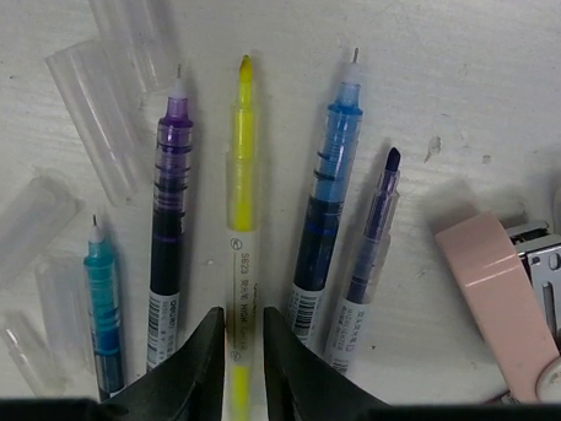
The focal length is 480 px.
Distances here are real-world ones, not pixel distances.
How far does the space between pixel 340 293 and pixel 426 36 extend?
7.4 cm

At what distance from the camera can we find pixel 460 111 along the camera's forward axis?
12.9 centimetres

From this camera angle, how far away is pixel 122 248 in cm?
14.4

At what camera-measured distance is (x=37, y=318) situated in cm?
15.5

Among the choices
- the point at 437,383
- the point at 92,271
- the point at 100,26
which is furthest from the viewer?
the point at 437,383

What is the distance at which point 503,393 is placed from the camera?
0.167 metres

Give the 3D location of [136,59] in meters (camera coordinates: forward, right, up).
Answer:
(0.123, -0.037, 0.038)

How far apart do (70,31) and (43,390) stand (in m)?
0.126

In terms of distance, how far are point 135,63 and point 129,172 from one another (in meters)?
0.030

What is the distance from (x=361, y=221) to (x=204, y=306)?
5.6 centimetres

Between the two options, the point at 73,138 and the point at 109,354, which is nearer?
the point at 73,138

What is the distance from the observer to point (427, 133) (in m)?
0.131

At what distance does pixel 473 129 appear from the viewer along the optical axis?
0.131 meters

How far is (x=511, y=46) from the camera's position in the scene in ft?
0.403

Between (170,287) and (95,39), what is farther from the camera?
(170,287)

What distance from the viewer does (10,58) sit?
0.123 metres

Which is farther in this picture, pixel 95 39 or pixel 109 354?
pixel 109 354

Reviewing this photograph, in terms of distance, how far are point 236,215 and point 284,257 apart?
0.021 m

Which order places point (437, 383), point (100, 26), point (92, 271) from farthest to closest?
point (437, 383)
point (92, 271)
point (100, 26)

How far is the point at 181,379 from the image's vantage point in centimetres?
8.5

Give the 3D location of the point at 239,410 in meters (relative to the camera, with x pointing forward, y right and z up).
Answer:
(0.166, -0.014, -0.071)

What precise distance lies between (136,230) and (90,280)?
0.85 inches

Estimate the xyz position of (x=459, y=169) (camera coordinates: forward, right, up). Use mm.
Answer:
(135, 48, 11)
